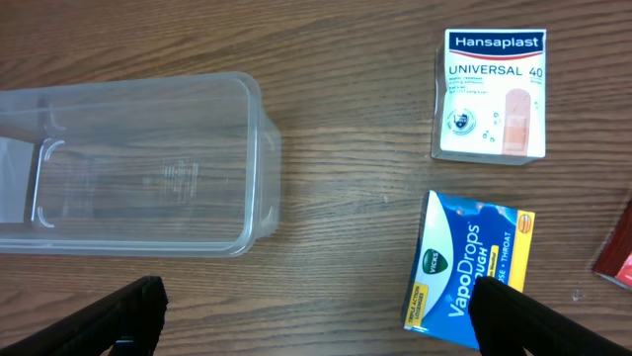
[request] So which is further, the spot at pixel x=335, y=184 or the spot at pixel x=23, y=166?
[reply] the spot at pixel x=23, y=166
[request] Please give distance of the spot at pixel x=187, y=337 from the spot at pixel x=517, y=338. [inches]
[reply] approximately 12.6 inches
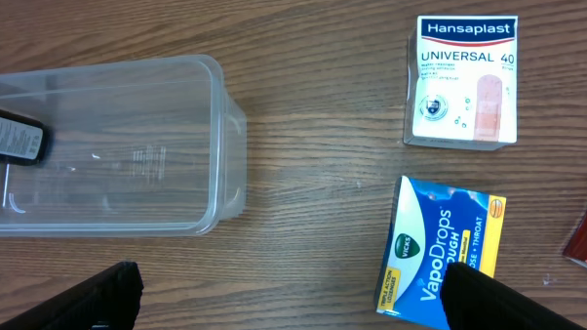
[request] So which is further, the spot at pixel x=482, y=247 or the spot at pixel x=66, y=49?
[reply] the spot at pixel x=66, y=49
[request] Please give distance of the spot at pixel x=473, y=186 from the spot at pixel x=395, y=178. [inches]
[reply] approximately 2.6 inches
